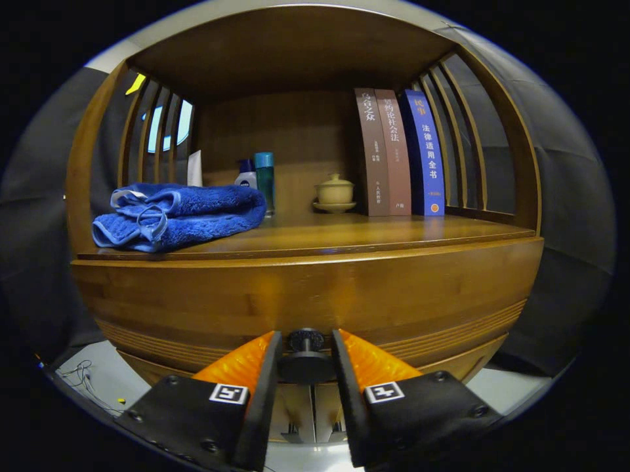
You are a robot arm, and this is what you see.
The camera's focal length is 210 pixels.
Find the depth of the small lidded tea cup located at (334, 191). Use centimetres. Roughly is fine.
~37 centimetres.

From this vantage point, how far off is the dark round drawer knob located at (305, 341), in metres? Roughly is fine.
~0.12 metres.

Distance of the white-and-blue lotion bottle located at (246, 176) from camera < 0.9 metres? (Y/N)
Y.

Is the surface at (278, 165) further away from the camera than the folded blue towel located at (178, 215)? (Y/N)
Y.

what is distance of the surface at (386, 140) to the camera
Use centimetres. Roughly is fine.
~29 centimetres.

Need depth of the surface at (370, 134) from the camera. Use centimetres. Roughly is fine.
~29 centimetres.

